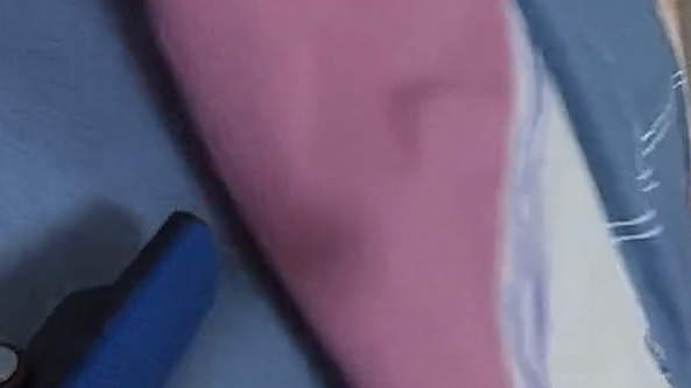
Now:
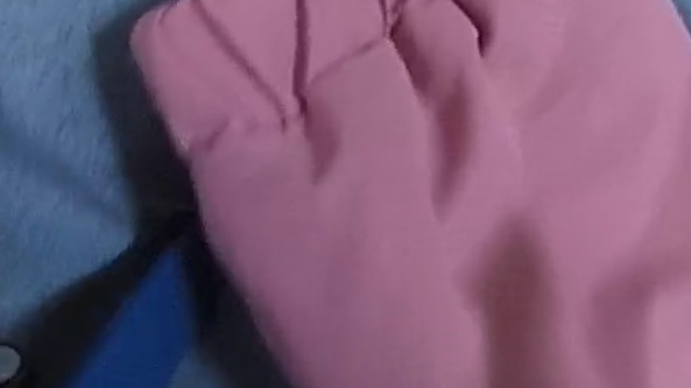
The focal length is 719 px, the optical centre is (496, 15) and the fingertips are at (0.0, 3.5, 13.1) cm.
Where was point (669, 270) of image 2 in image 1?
[446, 86]
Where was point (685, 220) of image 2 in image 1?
[465, 60]
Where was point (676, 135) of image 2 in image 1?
out of view
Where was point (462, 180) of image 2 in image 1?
out of view
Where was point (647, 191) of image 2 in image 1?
[437, 28]
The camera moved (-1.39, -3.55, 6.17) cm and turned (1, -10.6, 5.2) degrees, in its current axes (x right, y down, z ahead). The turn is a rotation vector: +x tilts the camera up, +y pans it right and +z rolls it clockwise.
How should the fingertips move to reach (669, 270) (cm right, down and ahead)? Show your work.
In image 1: (446, 86)
Lens distortion: too large to triangulate
Estimated depth ≈ 13.6 cm
Right of the camera ≈ 3.5 cm
Down from the camera ≈ 5.2 cm
Offset = (right, down, depth) - fingertips = (3.5, 5.2, 13.6) - (0.0, 3.5, 13.1) = (3.5, 1.7, 0.5) cm
Is that point where the fingertips would close? maybe
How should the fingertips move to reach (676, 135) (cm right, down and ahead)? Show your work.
In image 1: out of view, so can't triangulate
Estimated depth ≈ 15.4 cm
Right of the camera ≈ 4.0 cm
Down from the camera ≈ 2.7 cm
Offset = (right, down, depth) - fingertips = (4.0, 2.7, 15.4) - (0.0, 3.5, 13.1) = (4.0, -0.8, 2.3) cm
Is that point where the fingertips would close? no
